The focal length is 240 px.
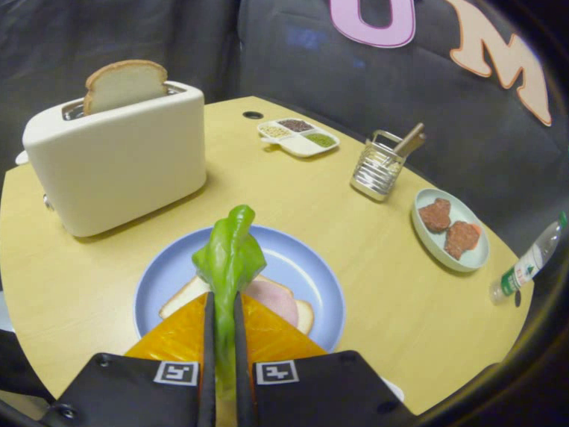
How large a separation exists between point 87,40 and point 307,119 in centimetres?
72.9

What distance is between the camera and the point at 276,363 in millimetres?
70

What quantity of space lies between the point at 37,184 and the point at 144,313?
399 mm

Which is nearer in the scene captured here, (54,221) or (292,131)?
(54,221)

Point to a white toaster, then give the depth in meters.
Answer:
(118, 159), 0.204 meters

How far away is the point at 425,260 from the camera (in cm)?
33.7

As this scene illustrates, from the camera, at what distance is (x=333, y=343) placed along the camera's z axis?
194 millimetres

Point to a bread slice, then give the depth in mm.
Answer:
(183, 294), 201 mm

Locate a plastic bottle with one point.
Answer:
[526, 264]

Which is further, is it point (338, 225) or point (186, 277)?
point (338, 225)

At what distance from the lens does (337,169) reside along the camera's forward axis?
472mm

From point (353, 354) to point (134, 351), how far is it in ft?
0.277

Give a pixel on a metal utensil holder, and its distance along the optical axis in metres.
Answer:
(379,166), 0.384 metres

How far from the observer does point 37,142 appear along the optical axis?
4.86 inches

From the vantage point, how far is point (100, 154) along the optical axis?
183 mm

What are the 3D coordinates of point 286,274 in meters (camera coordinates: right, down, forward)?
(0.005, 0.077, 0.266)

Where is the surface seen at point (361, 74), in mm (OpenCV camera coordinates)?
(244, -434, 561)

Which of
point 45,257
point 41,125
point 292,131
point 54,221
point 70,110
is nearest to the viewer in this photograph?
point 41,125

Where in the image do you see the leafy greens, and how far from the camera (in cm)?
(228,256), 14.5 cm

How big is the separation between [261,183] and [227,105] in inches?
16.82

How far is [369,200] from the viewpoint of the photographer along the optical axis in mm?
420

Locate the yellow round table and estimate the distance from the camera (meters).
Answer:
(65, 282), 0.195 meters

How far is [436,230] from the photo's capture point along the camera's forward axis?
1.213 ft
